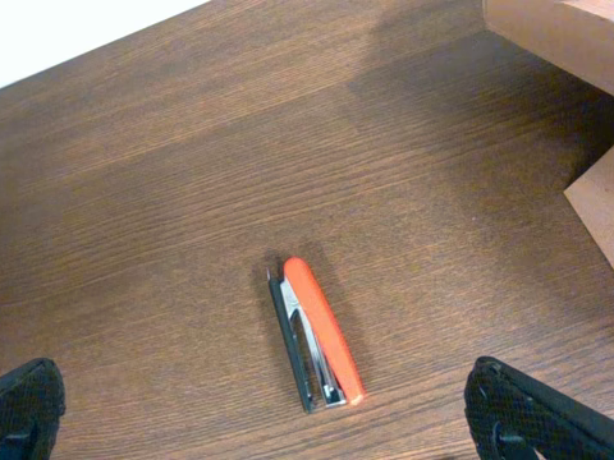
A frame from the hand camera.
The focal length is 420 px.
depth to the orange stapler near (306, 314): 11.0 in
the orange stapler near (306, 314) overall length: 4.0 in
